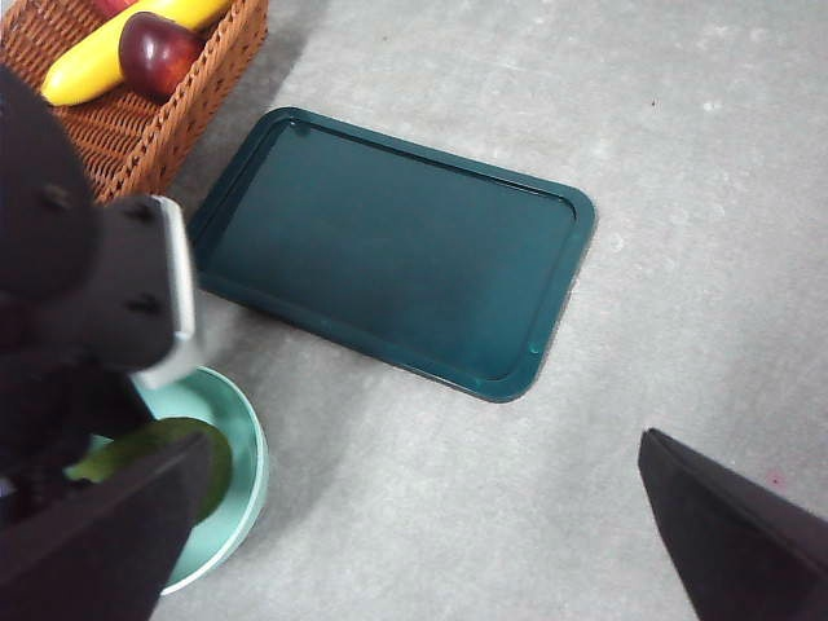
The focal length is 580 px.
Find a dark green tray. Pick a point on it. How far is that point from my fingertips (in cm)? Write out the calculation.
Where the fingertips would meet: at (428, 448), depth ≈ 12.3 cm
Dark green tray: at (387, 245), depth ≈ 41.1 cm
Forward = object depth − fingertip depth = 41.1 − 12.3 = 28.8 cm
Right of the fingertips ≈ -2.7 cm
Down from the fingertips ≈ -7.5 cm
Straight-line distance = √(forward² + right² + down²) = √(28.8² + (-2.7)² + (-7.5)²) = 29.9 cm
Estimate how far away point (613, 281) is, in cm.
38.5
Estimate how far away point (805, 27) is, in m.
0.46
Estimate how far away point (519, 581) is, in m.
0.32
